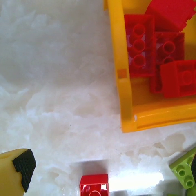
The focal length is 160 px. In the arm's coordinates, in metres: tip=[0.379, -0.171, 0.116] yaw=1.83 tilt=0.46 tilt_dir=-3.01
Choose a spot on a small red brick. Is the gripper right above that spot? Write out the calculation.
Small red brick: pixel (93, 186)
Where the gripper would land: (106, 127)
Gap right in the image ~ -0.014 m
Gap up in the image ~ -0.060 m
Image right, in the arm's axes = (cos(yaw), sin(yaw)) = (cos(1.83), sin(1.83)) = (-0.256, 0.967)
Image up, in the arm's axes = (-sin(yaw), cos(yaw)) = (-0.967, -0.256)
Move = gap right * image right + gap up * image up = -0.014 * (-0.256, 0.967) + (-0.060) * (-0.967, -0.256) = (0.062, 0.002) m
Target = tip + move = (0.379, -0.171) + (0.062, 0.002) = (0.441, -0.169) m
Length of the move = sqrt(0.062**2 + 0.002**2) = 0.062 m
Lined up (within 0.02 m)? 0.062 >= 0.02, so no
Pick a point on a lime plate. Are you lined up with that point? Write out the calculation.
Lime plate: pixel (183, 162)
Where the gripper would land: (106, 127)
Gap right in the image ~ 0.092 m
Gap up in the image ~ -0.039 m
Image right, in the arm's axes = (cos(yaw), sin(yaw)) = (cos(1.83), sin(1.83)) = (-0.256, 0.967)
Image up, in the arm's axes = (-sin(yaw), cos(yaw)) = (-0.967, -0.256)
Move = gap right * image right + gap up * image up = 0.092 * (-0.256, 0.967) + (-0.039) * (-0.967, -0.256) = (0.014, 0.099) m
Target = tip + move = (0.379, -0.171) + (0.014, 0.099) = (0.393, -0.072) m
Length of the move = sqrt(0.014**2 + 0.099**2) = 0.100 m
Lined up (within 0.02 m)? 0.100 >= 0.02, so no
